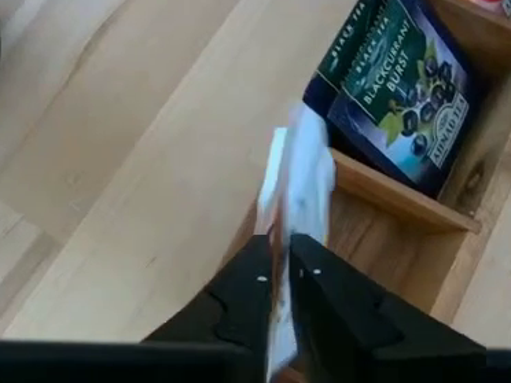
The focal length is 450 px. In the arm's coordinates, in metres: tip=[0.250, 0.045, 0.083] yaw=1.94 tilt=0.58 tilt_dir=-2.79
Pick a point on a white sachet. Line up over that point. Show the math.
White sachet: pixel (294, 195)
Going straight down, the gripper lands at: (247, 268)
Error right in the image ≈ 0.008 m
Error up in the image ≈ 0.015 m
Image right, in the arm's axes = (cos(yaw), sin(yaw)) = (cos(1.94), sin(1.94)) = (-0.361, 0.933)
Image up, in the arm's axes = (-sin(yaw), cos(yaw)) = (-0.933, -0.361)
Move = error right * image right + error up * image up = 0.008 * (-0.361, 0.933) + 0.015 * (-0.933, -0.361) = (-0.017, 0.002) m
Target = tip + move = (0.250, 0.045) + (-0.017, 0.002) = (0.233, 0.047) m
Distance to move = sqrt((-0.017)^2 + 0.002^2) = 0.017 m
Already lined up (within 0.02 m)? 0.017 < 0.02, so yes
